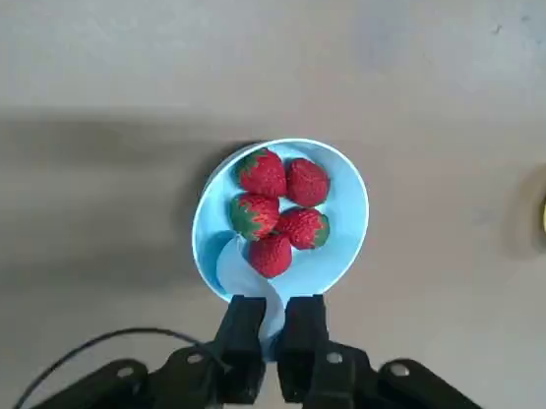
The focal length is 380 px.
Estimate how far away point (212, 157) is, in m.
0.26
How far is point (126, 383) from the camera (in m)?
0.09
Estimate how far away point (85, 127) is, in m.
0.22
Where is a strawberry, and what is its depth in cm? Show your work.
Location: (261, 173)
Endpoints: (238, 178), (283, 169)
Size in pixels = √((283 - 238)² + (178 - 169)²) = 46 px
True size ≈ 2.9 cm
Distance = focal length · true size / size in pixels = 380 · 2.9 / 46 = 24.0 cm
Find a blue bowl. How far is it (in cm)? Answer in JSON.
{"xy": [315, 269], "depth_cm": 27.9}
